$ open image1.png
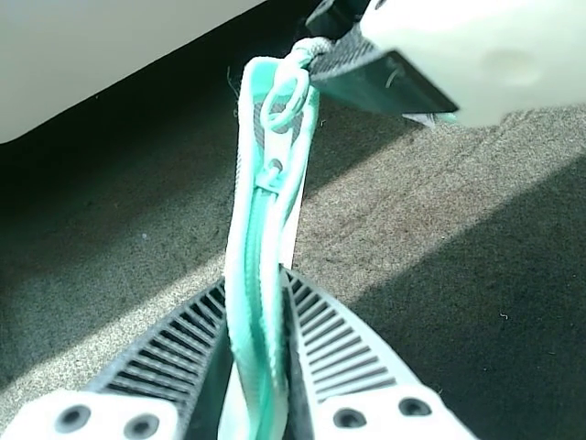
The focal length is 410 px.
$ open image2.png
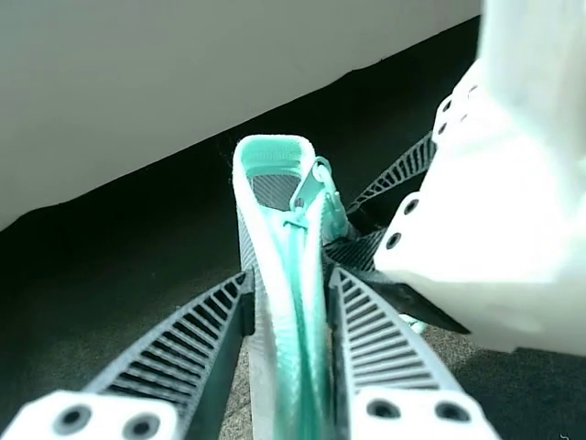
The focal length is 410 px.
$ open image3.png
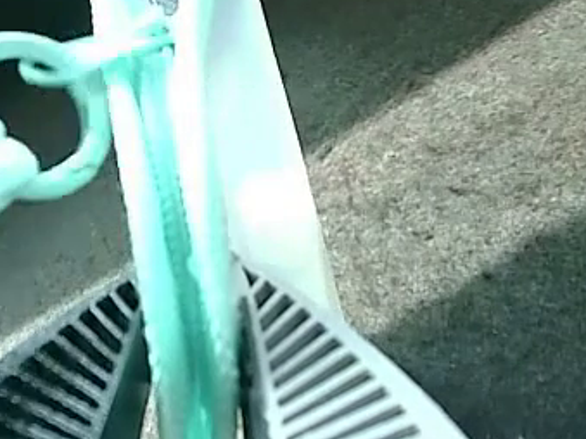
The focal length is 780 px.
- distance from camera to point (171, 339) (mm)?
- Approximately 118 mm
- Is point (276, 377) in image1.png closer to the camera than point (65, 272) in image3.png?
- Yes
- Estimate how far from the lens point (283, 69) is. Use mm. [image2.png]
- Approximately 466 mm
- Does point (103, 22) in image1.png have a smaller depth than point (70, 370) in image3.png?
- No
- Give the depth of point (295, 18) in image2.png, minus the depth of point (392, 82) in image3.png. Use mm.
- 75 mm
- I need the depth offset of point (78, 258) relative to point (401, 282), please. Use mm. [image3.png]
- Approximately 54 mm
